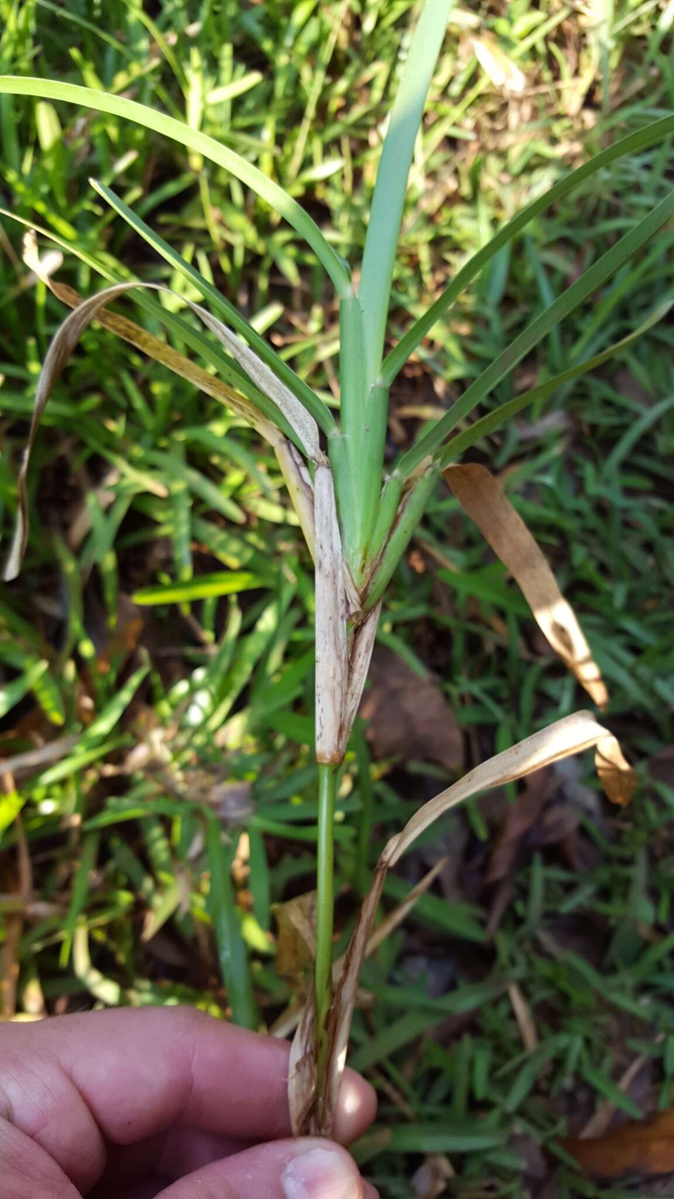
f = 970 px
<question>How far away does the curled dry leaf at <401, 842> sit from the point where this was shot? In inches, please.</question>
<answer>7.0 in</answer>
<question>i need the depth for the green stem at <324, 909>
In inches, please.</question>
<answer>6.7 in</answer>
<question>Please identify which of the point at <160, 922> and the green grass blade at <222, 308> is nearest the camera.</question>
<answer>the green grass blade at <222, 308></answer>
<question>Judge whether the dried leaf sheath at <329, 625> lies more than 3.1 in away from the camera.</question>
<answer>yes</answer>
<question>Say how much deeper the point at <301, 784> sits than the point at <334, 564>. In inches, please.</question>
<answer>3.4 in</answer>
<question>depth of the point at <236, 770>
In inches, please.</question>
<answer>10.2 in</answer>
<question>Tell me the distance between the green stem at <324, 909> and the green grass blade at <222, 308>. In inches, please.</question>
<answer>4.2 in</answer>
